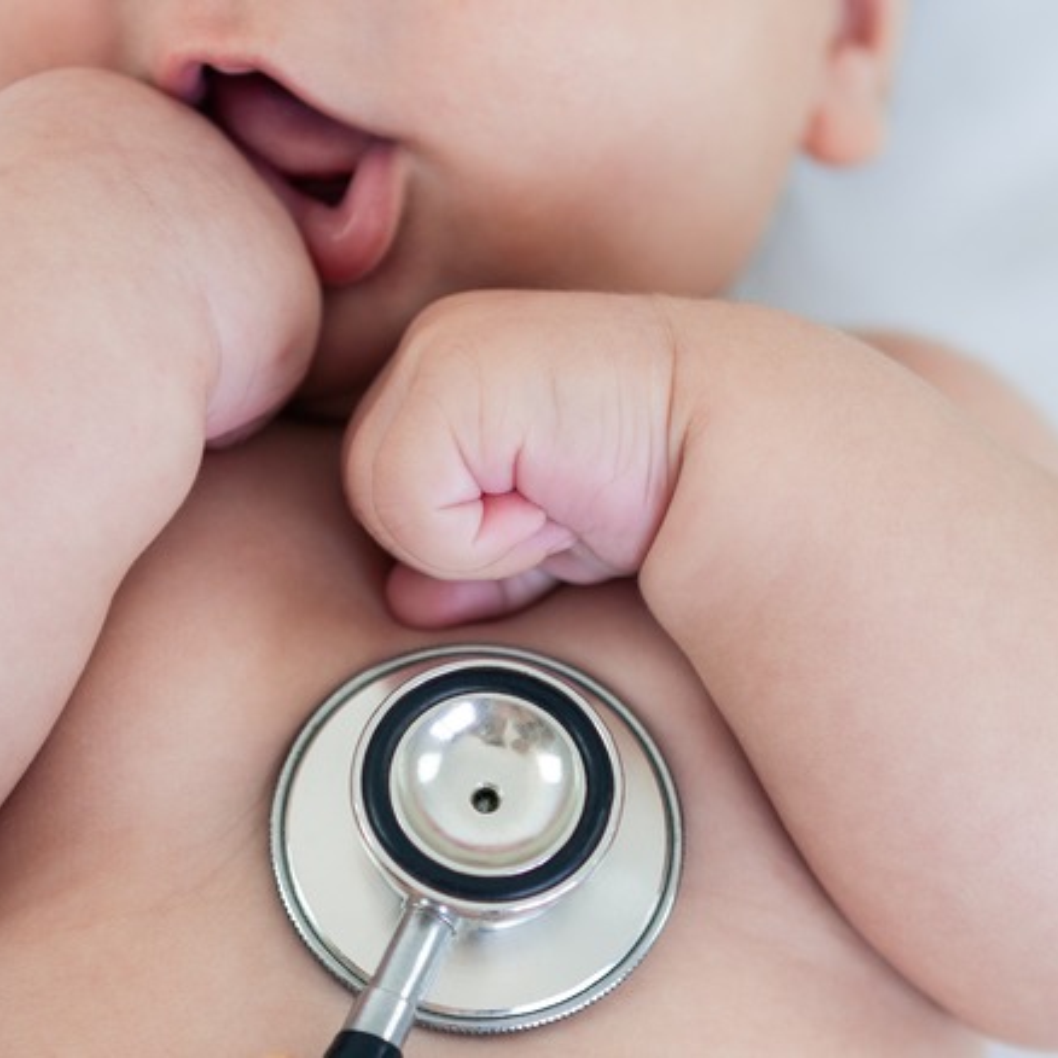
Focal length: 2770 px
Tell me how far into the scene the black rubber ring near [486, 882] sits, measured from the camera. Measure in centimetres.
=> Roughly 30.8 cm.
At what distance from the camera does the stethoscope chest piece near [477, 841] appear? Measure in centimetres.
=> Roughly 31.1 cm.
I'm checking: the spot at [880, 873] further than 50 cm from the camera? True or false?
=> False.
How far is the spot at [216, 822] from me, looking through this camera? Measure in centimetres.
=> Roughly 33.7 cm.
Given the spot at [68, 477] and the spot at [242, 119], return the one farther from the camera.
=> The spot at [242, 119].
